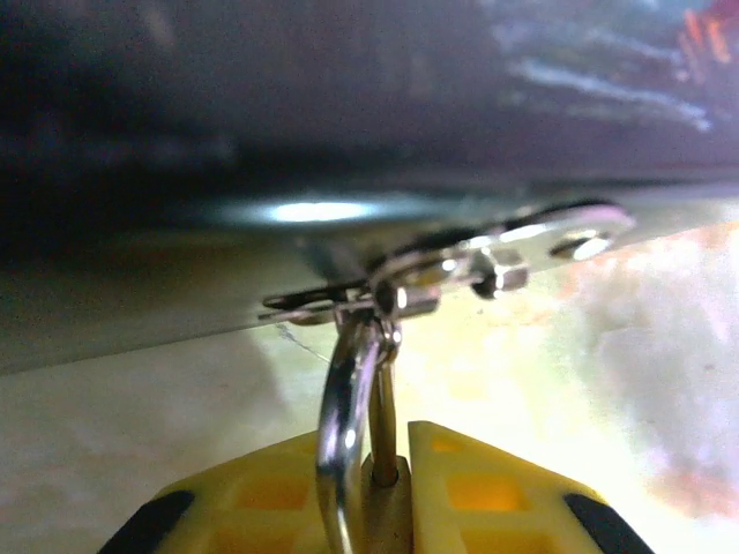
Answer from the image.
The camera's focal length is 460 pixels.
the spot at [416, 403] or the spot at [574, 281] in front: the spot at [416, 403]
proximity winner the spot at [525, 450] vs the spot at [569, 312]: the spot at [525, 450]
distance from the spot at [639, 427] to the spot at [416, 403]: 4.2 in
